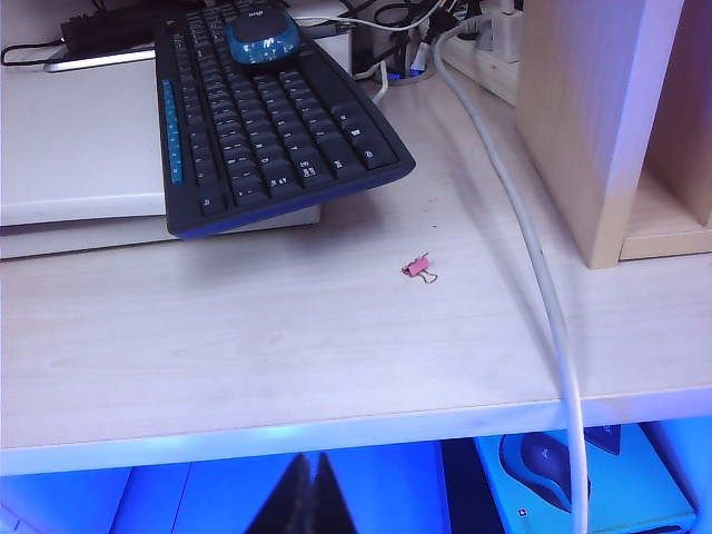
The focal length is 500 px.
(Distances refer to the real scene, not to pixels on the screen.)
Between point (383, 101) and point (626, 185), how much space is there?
0.326m

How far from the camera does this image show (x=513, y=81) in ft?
1.570

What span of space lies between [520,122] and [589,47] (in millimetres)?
161

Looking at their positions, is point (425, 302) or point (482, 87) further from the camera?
point (482, 87)

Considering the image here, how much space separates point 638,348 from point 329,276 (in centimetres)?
18.3

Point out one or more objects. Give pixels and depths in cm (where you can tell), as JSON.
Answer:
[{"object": "light wooden box", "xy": [600, 122], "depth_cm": 27.9}, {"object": "small pink binder clip", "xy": [415, 268], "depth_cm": 32.8}, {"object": "white cable", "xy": [540, 266]}]

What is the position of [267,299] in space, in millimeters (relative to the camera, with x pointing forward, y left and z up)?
(326, 61, -22)

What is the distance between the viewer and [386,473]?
102.2 cm

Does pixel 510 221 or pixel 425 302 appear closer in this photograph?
pixel 425 302

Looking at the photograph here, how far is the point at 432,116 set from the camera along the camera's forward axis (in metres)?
0.504

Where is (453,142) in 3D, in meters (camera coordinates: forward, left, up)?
(0.455, -0.082, 0.110)

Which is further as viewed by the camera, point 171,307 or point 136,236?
point 136,236

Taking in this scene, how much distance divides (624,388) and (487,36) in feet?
1.315

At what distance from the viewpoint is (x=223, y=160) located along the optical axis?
0.319m

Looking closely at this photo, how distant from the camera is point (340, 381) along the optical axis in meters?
0.270

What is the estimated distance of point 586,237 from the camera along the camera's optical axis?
31.1cm

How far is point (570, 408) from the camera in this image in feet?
0.790

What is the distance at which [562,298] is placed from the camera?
29.7cm
